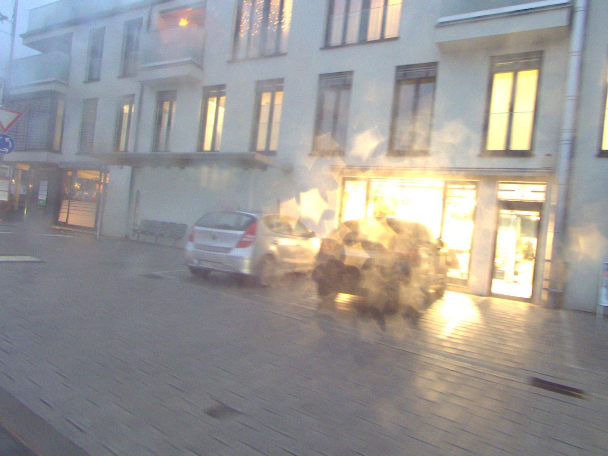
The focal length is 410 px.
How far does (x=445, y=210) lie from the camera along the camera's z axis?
419 inches

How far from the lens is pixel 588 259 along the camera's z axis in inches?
343

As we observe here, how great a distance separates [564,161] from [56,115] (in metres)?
20.7

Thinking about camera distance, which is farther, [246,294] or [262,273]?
[262,273]

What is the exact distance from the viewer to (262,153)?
14.0m

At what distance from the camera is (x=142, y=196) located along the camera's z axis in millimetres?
16833

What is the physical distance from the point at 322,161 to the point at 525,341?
814 centimetres

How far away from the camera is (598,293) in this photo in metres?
8.59

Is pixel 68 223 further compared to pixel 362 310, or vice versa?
pixel 68 223

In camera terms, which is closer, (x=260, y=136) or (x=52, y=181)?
(x=260, y=136)

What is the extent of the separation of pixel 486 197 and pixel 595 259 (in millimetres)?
2682

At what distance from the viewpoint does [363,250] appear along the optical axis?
6205 mm

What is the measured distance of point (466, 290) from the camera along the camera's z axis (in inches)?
395

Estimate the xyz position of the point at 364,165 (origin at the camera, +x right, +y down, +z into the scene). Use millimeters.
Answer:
(1757, -1725, 11742)

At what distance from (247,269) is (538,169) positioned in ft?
22.7

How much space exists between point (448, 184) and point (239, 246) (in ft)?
19.5

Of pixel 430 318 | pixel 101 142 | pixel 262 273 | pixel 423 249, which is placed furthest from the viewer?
pixel 101 142

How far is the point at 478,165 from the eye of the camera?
397 inches

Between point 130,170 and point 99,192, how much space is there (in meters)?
2.26

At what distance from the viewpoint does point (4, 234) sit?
13.4 m

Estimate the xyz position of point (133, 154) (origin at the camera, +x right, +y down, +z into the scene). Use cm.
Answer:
(-567, -235, 1413)

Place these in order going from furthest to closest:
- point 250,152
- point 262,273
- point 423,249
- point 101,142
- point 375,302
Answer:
point 101,142 → point 250,152 → point 262,273 → point 375,302 → point 423,249

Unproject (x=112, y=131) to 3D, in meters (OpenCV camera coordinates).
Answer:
(-8.12, -3.95, 18.07)
